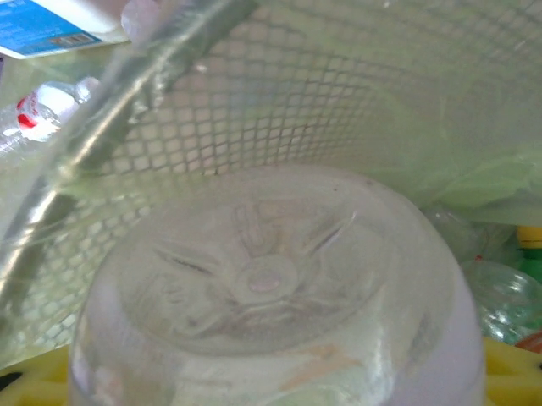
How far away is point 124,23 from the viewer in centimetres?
38.3

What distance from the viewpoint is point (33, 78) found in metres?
0.537

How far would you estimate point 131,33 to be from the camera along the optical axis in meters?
0.384

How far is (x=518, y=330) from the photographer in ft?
0.817

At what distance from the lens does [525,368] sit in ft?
0.200

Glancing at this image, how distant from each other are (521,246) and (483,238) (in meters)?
0.026

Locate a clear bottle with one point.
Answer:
(271, 288)

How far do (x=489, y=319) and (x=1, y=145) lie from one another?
664mm

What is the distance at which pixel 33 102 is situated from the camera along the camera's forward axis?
0.428 metres

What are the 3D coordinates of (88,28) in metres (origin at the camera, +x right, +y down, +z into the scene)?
(-0.235, -0.223, 0.414)

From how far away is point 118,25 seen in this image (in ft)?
1.370

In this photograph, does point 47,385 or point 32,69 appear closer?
point 47,385

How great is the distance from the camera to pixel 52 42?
0.463m

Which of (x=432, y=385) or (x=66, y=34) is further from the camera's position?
(x=66, y=34)

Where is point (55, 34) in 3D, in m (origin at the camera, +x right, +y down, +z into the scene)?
(-0.293, -0.228, 0.438)

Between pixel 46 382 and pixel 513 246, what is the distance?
1.013 ft

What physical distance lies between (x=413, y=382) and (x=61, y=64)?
62.8 cm

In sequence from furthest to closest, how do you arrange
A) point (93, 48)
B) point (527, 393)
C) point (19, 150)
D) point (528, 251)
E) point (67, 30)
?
point (19, 150), point (93, 48), point (67, 30), point (528, 251), point (527, 393)
